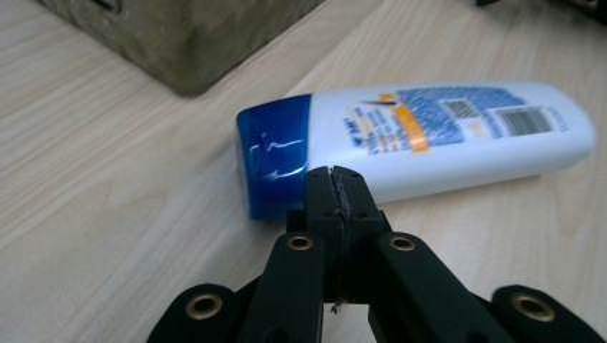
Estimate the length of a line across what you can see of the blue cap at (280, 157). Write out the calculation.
Physical span ≈ 2.4 cm
Opposite edges: (243, 163), (307, 154)
Apparent span = √((307 − 243)² + (163 − 154)²) = 65 px
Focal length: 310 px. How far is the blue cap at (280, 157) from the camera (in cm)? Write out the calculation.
Distance = focal length × physical span / apparent span = 310 × 2.4 / 65 = 11.4 cm
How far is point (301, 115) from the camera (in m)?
0.122
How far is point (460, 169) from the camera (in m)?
0.132
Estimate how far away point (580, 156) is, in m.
0.149
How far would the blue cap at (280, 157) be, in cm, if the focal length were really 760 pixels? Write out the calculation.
Distance = focal length × physical span / apparent span = 760 × 2.4 / 65 = 28.1 cm
